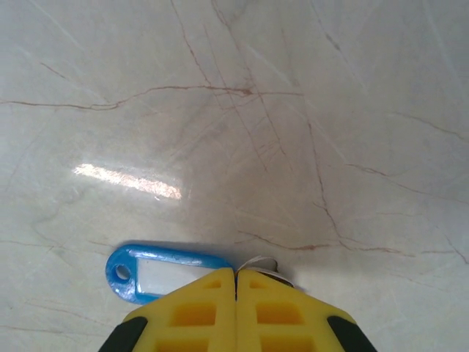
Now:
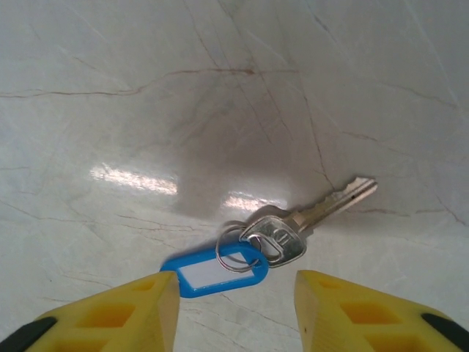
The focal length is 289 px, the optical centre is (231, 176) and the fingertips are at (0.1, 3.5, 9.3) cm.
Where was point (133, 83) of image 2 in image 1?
[110, 96]
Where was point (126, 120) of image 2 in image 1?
[101, 138]
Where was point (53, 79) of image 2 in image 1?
[15, 86]
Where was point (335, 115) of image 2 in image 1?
[341, 145]
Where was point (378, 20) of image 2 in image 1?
[398, 42]
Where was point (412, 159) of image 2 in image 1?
[423, 197]
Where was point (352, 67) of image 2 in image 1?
[364, 93]
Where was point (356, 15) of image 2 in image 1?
[373, 34]
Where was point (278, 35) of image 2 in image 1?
[282, 52]
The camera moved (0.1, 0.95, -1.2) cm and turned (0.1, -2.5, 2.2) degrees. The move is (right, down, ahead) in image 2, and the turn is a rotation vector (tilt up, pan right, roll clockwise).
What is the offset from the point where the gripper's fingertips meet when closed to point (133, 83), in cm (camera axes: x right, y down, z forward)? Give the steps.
In image 1: (110, 96)
Lens distortion: small
With the camera's turn undone = (110, 96) rotated by (-0.1, 2.5, -2.2) degrees = (122, 102)
Parallax in y = 102 − 83 = 19 px
Pixels from centre = 102 − 176 = -74 px
Depth = (focal length × move down − pixels from centre × move ahead) / parallax = (289 × 0.95 − (-74) × (-1.2)) / 19 = (274.55 − 88.8) / 19 = 185.75 / 19 = 9.8 cm
Right of the camera = (x − centre x) × depth / focal length = (133 − 231) × 9.8 / 289 = -3.3 cm
Down from the camera = (y − centre y) × depth / focal length = (83 − 176) × 9.8 / 289 = -3.2 cm
Offset = (right, down, depth) − fingertips = (-3.3, -3.2, 9.8) − (0.1, 3.5, 9.3) = (-3.4, -6.7, 0.5) cm
If I closed now, would that point be between the fingertips? no
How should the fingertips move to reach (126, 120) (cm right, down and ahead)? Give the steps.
In image 1: (101, 138)
Lens distortion: small
With the camera's turn undone = (101, 138) rotated by (-0.1, 2.5, -2.2) degrees = (115, 144)
Parallax in y = 144 − 120 = 24 px
Pixels from centre = 144 − 176 = -32 px
Depth = (focal length × move down − pixels from centre × move ahead) / parallax = (289 × 0.95 − (-32) × (-1.2)) / 24 = (274.55 − 38.4) / 24 = 236.15 / 24 = 9.8 cm
Right of the camera = (x − centre x) × depth / focal length = (126 − 231) × 9.8 / 289 = -3.6 cm
Down from the camera = (y − centre y) × depth / focal length = (120 − 176) × 9.8 / 289 = -1.9 cm
Offset = (right, down, depth) − fingertips = (-3.6, -1.9, 9.8) − (0.1, 3.5, 9.3) = (-3.7, -5.4, 0.5) cm
If I closed now, would that point be between the fingertips? no
